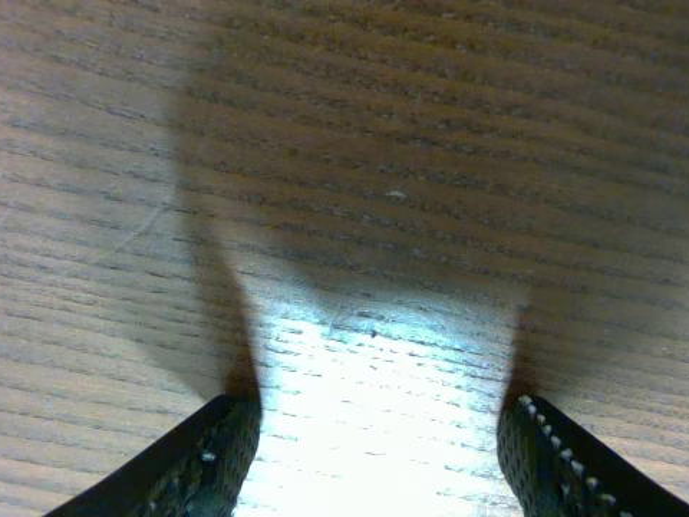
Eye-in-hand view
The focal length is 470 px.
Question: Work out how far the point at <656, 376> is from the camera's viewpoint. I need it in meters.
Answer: It's 0.086 meters away.

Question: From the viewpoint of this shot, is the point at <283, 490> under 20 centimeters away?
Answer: yes

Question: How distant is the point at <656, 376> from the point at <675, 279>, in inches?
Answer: I'd say 0.9 inches.

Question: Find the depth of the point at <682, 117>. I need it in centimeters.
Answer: 6.6 centimeters.

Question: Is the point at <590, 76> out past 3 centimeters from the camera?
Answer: yes

